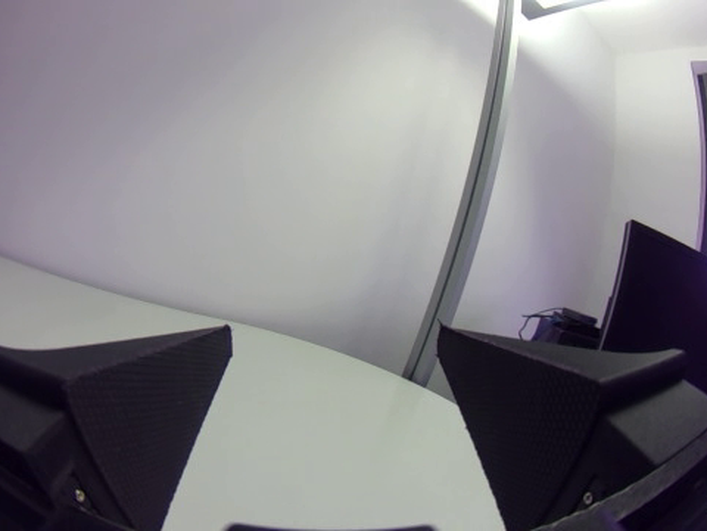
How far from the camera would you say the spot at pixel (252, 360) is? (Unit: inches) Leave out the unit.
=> 23.7
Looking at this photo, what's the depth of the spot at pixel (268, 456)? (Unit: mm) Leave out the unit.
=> 356
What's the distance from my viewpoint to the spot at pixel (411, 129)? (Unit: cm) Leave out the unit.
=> 86.7
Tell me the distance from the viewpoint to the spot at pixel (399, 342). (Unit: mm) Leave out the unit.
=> 1006
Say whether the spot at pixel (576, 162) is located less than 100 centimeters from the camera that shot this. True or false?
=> False
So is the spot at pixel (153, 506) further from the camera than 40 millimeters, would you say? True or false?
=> True
